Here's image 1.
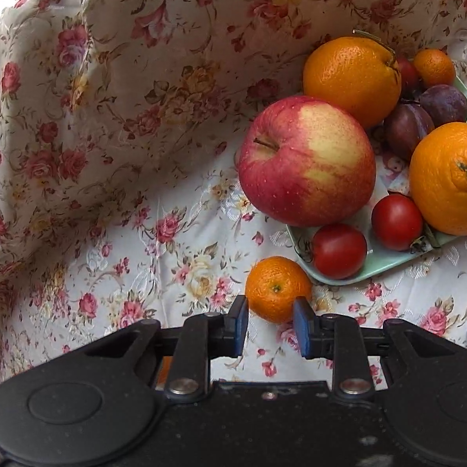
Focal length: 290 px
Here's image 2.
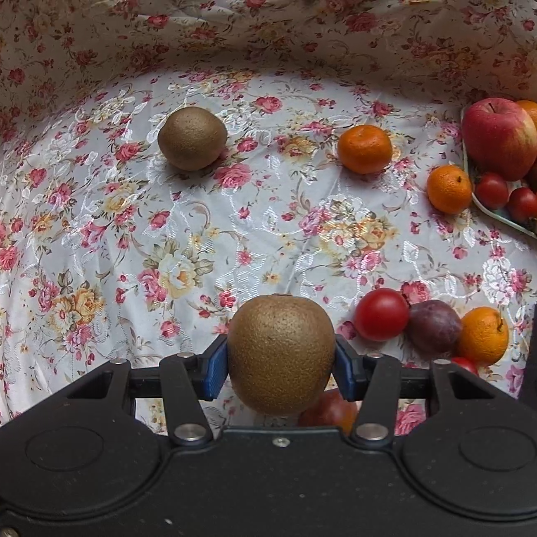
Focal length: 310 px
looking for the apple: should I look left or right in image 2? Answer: right
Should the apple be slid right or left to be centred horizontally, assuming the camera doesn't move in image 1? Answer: left
